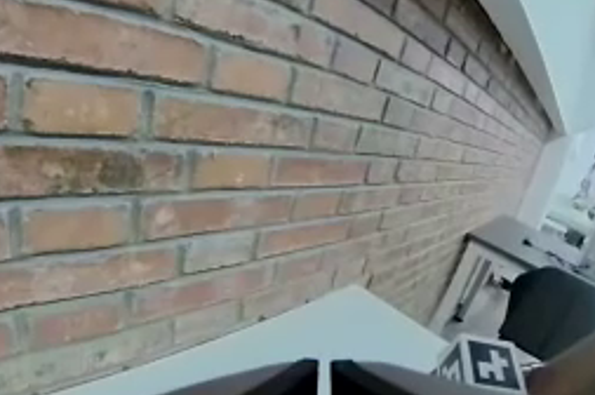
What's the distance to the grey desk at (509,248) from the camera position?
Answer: It's roughly 142.2cm from the lens.
